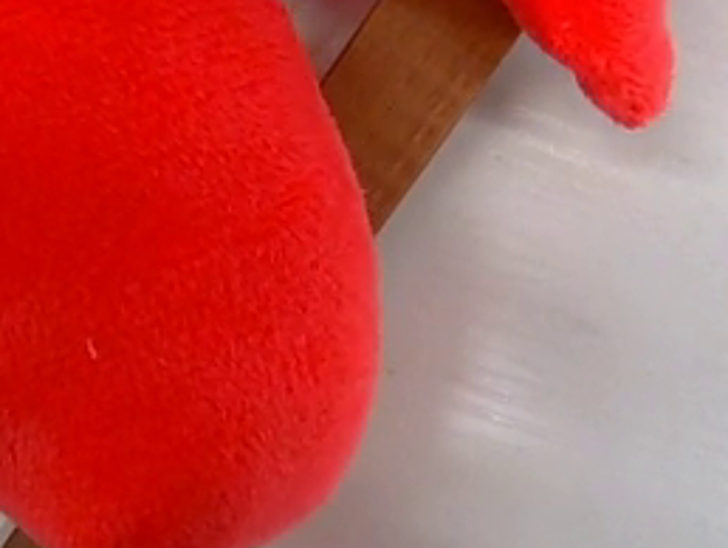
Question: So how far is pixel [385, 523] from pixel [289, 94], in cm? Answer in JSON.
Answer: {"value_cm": 9.1}

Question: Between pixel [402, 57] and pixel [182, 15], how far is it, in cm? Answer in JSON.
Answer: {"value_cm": 5.9}

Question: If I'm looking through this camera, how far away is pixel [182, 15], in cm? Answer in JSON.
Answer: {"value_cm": 11.7}

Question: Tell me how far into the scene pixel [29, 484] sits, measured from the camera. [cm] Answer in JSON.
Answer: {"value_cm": 11.2}

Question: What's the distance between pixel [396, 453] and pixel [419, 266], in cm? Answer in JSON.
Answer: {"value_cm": 3.1}

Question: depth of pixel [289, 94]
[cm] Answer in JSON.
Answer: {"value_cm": 12.1}

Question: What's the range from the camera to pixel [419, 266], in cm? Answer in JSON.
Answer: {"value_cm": 19.1}

